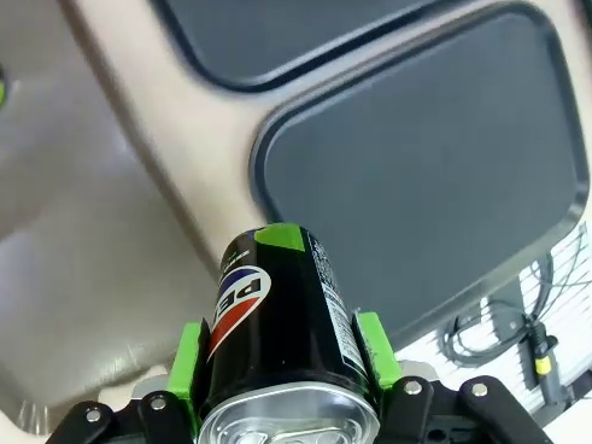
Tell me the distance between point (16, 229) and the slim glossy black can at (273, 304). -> The segment joining point (16, 229) and the slim glossy black can at (273, 304) has a length of 295 mm.
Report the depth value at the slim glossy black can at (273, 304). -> Relative to the camera, the slim glossy black can at (273, 304) sits at a depth of 132 mm.
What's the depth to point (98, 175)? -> In this image, the depth of point (98, 175) is roughly 321 mm.
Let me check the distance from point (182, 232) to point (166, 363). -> The 3D distance between point (182, 232) and point (166, 363) comes to 132 mm.
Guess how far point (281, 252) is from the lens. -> The distance between the camera and point (281, 252) comes out to 165 mm.
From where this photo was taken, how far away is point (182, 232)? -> Judging by eye, point (182, 232) is 351 mm from the camera.
